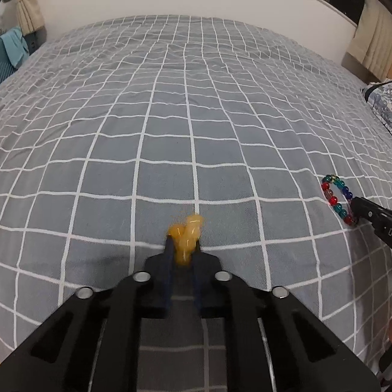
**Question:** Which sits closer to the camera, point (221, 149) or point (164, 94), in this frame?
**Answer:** point (221, 149)

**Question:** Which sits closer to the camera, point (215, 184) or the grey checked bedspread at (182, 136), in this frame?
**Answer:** point (215, 184)

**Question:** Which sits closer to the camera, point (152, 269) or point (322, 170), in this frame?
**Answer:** point (152, 269)

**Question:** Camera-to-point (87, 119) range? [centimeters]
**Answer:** approximately 18.5 cm

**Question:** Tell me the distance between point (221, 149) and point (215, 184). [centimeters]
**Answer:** approximately 4.4 cm

